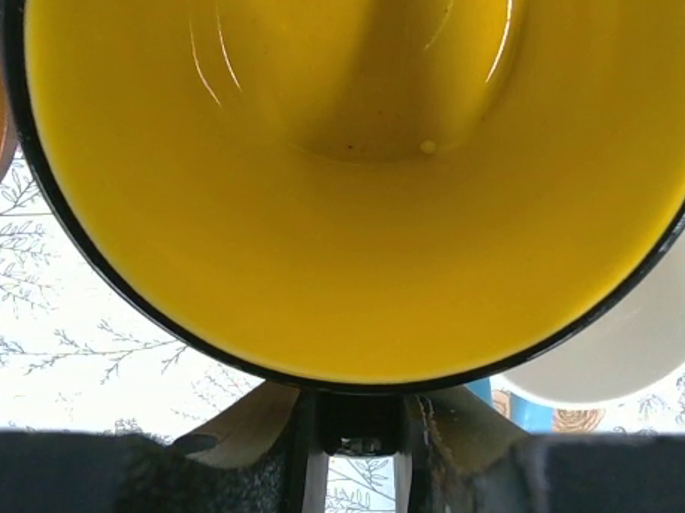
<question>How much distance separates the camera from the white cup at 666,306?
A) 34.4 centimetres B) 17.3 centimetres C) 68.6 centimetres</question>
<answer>B) 17.3 centimetres</answer>
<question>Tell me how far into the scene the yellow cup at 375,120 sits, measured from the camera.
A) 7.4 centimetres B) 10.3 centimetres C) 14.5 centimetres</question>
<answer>C) 14.5 centimetres</answer>
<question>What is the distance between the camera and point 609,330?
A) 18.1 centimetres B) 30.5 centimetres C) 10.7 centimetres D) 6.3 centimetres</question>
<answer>A) 18.1 centimetres</answer>
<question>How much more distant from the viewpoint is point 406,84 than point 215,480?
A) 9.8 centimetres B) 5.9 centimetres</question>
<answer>A) 9.8 centimetres</answer>
